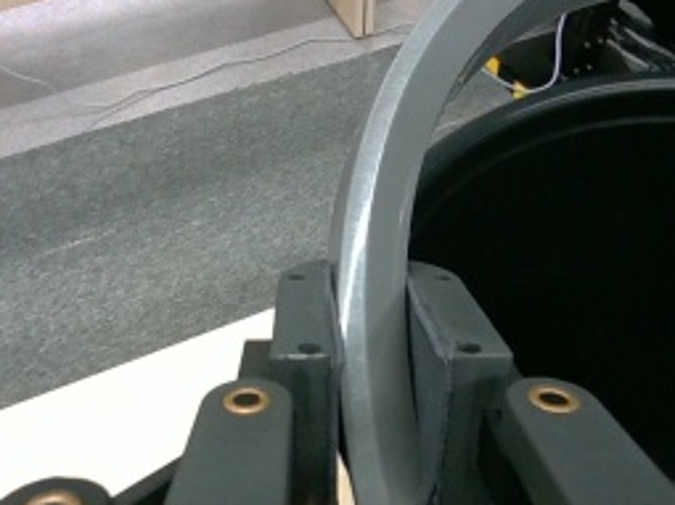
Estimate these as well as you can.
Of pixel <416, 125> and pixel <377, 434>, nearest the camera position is pixel <377, 434>.
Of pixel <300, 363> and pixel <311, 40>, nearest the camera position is pixel <300, 363>.
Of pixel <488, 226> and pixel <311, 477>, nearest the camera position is pixel <311, 477>.
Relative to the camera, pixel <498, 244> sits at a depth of 21.0 centimetres.
